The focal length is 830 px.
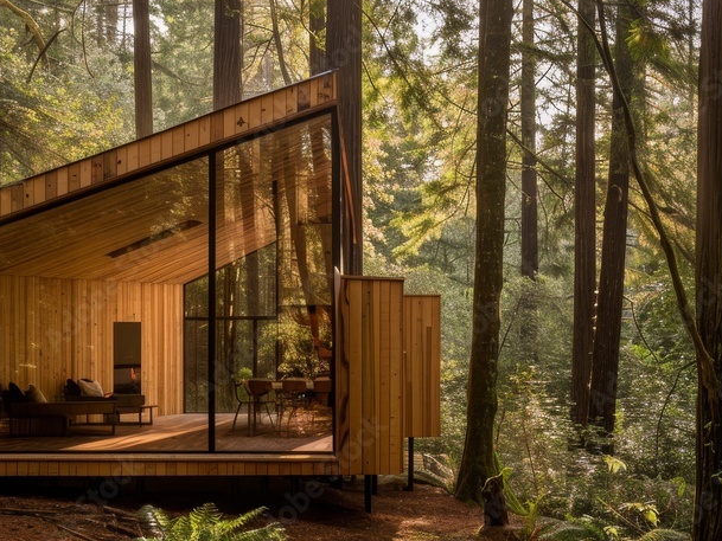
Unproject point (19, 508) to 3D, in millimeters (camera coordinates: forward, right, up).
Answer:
(7610, -3088, -2156)

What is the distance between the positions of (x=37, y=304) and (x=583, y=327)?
30.0ft

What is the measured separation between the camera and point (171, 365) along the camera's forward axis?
40.5ft

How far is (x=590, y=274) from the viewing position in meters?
15.0

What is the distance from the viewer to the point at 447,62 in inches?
590

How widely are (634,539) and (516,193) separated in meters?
30.2

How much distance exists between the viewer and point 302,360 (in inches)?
344

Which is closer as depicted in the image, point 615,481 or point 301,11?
point 615,481

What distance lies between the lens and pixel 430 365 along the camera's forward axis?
10.4m

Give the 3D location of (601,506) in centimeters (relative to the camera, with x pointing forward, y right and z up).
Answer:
(858, 249, -244)

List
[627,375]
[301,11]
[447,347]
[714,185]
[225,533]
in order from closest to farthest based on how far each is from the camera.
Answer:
[714,185], [225,533], [301,11], [627,375], [447,347]

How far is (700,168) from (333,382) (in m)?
4.47

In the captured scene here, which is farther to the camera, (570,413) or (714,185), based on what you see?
(570,413)

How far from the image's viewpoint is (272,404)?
28.8ft

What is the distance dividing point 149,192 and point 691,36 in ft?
26.3

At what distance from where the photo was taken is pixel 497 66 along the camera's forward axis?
10.8 metres

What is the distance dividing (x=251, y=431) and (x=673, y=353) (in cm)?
863

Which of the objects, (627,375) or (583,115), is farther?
(627,375)

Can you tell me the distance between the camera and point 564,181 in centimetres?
1490

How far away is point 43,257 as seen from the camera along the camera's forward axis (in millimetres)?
9568

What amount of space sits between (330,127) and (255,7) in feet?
45.9

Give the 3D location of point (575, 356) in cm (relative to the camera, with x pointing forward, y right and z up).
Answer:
(1475, 381, -154)

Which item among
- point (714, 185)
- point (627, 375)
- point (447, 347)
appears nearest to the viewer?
point (714, 185)
